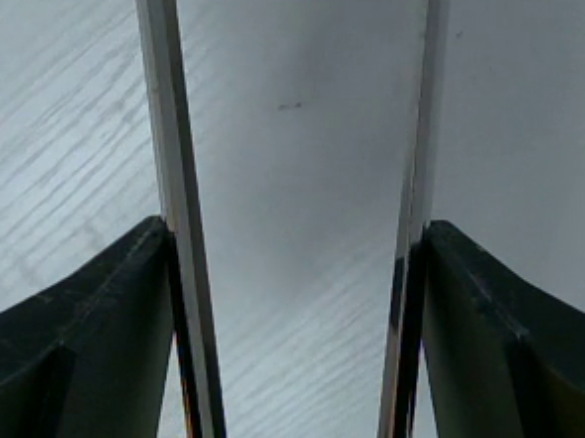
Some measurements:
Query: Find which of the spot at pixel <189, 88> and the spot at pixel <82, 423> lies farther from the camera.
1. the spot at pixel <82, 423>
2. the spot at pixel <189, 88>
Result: 2
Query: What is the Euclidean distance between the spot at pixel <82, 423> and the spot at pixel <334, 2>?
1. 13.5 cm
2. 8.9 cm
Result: 1
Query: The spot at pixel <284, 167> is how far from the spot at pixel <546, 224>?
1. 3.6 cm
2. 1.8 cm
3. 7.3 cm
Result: 3
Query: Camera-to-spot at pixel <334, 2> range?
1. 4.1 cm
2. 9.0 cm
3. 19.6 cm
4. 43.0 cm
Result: 3
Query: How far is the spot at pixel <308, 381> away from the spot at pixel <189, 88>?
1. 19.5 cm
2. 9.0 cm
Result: 2
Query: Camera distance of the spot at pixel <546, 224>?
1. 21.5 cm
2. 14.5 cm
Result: 1
